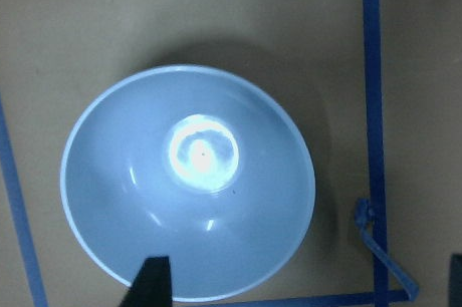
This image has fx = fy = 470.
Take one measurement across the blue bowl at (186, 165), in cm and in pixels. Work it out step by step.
True size ≈ 13.4 cm
Edge pixels: (67, 145), (310, 219)
Size in pixels = √((310 − 67)² + (219 − 145)²) = 254 px
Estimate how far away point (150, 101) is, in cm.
26.9
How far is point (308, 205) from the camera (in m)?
0.253
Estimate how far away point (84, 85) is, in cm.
28.7
